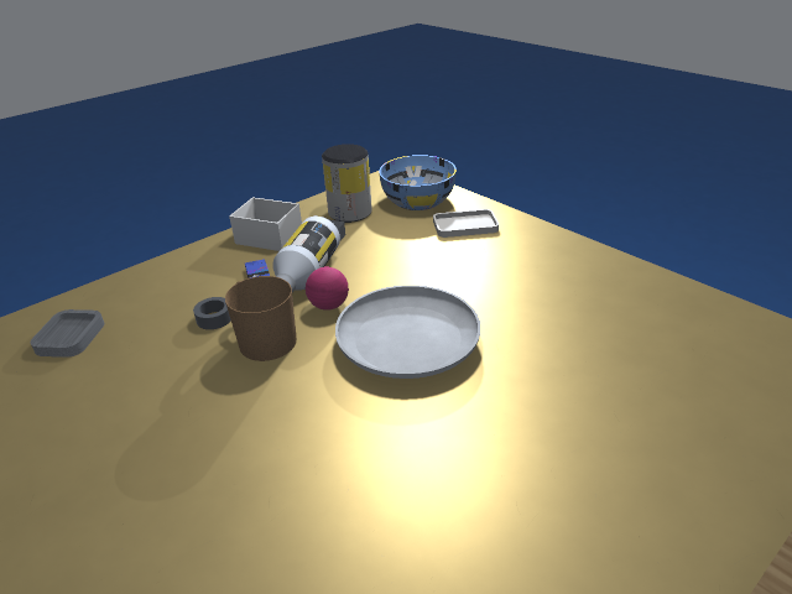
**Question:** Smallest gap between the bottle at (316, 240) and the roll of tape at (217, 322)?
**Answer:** 5.6 centimeters.

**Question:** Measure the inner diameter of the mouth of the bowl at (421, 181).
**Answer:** 12.6 centimeters.

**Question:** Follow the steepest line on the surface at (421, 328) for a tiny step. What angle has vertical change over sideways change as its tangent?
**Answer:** 0°.

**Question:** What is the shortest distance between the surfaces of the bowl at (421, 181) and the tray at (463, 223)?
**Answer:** 2.4 centimeters.

